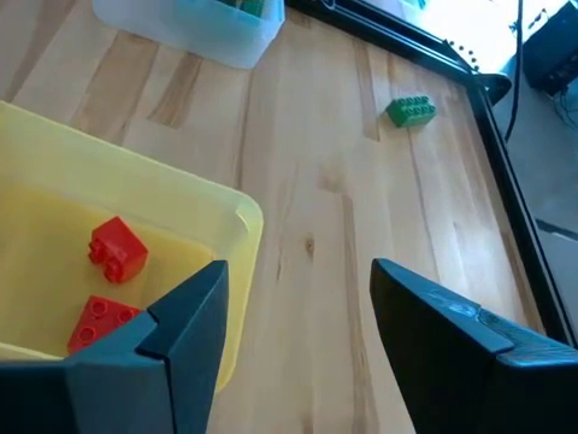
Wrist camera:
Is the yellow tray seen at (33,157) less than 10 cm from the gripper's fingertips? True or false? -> false
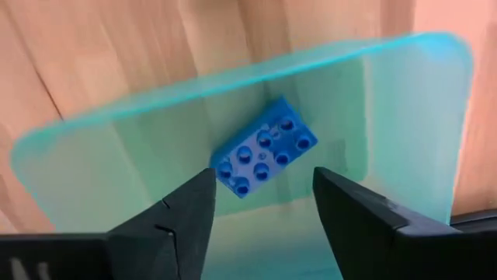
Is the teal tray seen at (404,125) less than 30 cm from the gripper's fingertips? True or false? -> true
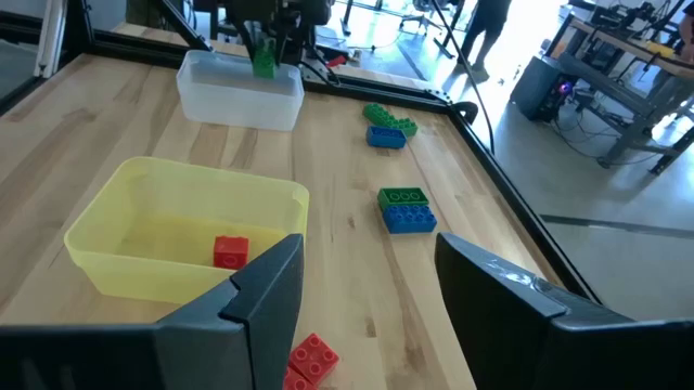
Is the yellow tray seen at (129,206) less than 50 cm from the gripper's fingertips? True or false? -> true
